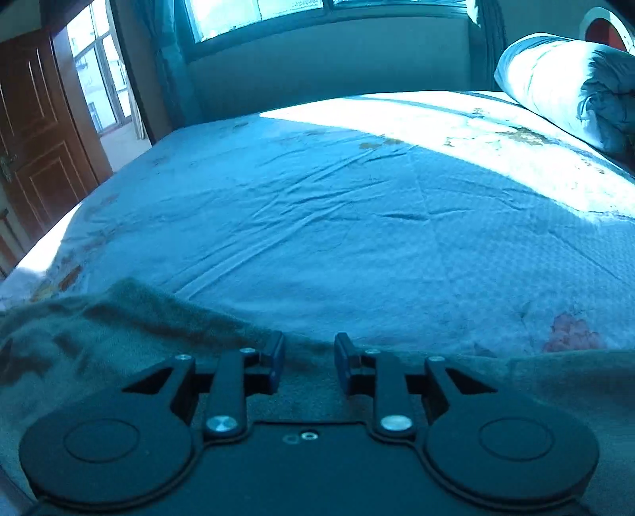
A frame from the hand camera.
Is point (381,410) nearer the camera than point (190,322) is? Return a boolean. True
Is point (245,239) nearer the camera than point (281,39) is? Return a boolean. True
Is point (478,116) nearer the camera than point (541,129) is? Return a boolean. False
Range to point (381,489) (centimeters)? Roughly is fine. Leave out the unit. 4
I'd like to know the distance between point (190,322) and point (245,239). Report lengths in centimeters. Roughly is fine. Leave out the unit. 12
